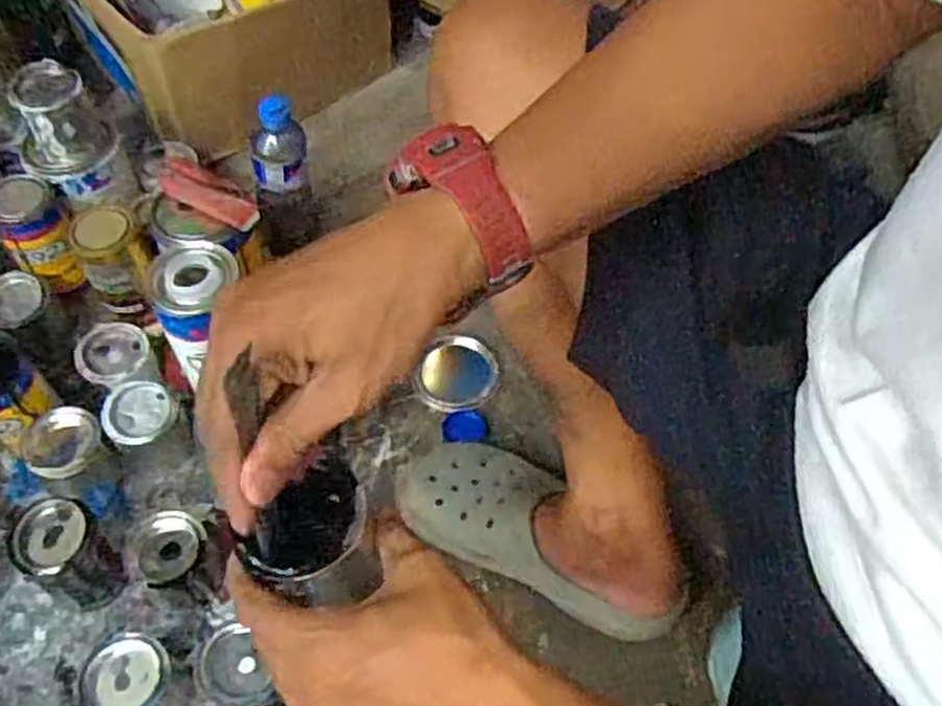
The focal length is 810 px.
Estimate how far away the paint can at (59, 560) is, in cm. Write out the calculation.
Edge pixels: (24, 508), (110, 602)
Actual size ≈ 11.5 cm
Size in the image = sqrt((110 - 24)^2 + (602 - 508)^2) = 127 px
Distance from the camera = focal length * actual size / size in the image = 810 * 11.5 / 127 = 73.3 cm
